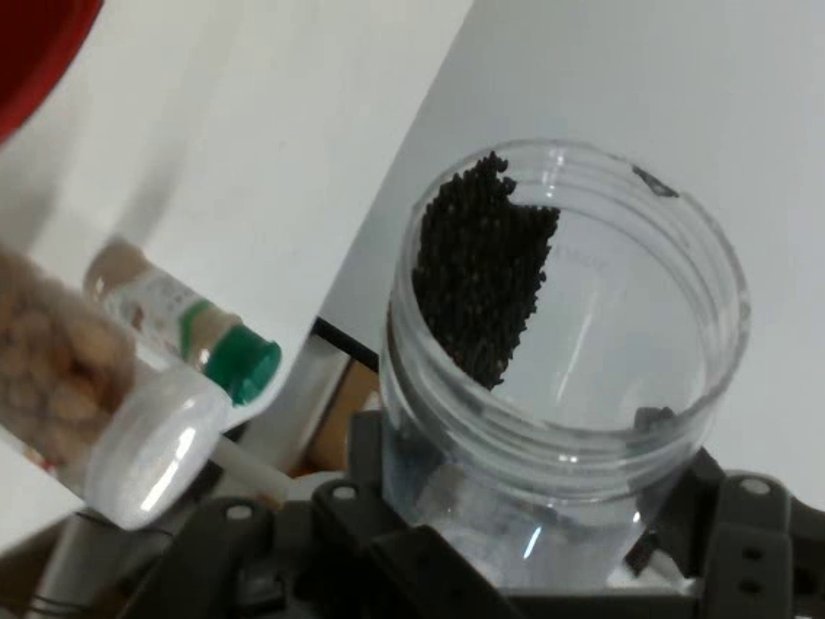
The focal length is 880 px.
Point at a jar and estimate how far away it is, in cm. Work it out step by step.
Pixel: (13, 342)
Endpoints: (6, 439), (95, 308)
Size in pixels = √((95 - 6)² + (439 - 308)²) = 158 px
True size ≈ 5.9 cm
Depth = focal length × true size / size in pixels = 880 × 5.9 / 158 = 32.9 cm
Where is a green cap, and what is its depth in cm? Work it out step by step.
Pixel: (243, 363)
Endpoints: (221, 341), (266, 384)
Size in pixels = √((266 - 221)² + (384 - 341)²) = 62 px
True size ≈ 3.2 cm
Depth = focal length × true size / size in pixels = 880 × 3.2 / 62 = 45.4 cm
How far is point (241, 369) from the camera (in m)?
0.427
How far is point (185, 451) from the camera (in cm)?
34.8
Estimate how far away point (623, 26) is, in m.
0.877
